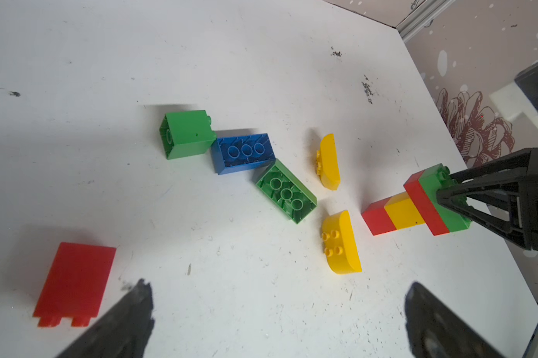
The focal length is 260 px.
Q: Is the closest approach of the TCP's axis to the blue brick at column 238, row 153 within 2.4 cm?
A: nope
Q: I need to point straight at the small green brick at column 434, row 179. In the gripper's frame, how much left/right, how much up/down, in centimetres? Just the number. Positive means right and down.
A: 17.3, 7.0
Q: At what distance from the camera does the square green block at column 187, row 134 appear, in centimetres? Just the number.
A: 23.7
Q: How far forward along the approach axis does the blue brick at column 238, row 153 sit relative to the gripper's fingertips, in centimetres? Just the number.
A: 17.7
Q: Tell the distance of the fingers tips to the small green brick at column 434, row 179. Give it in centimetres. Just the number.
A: 25.8
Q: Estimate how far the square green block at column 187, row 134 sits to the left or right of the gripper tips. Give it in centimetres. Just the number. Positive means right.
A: -8.1
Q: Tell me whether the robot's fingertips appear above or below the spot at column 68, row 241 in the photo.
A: below
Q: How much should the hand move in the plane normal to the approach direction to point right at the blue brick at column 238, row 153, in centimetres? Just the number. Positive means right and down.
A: -4.0, 3.9
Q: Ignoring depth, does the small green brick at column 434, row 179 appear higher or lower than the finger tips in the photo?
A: higher
